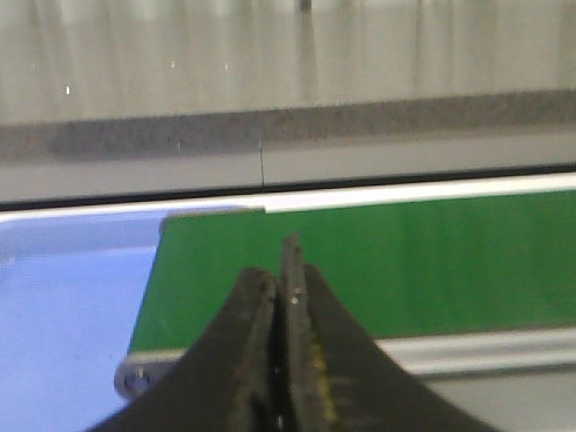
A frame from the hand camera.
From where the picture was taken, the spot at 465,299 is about 13 in away.
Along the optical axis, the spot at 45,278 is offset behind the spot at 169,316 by 6 in.
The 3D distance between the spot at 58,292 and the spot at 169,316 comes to 7 in.
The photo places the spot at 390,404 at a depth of 3 in.
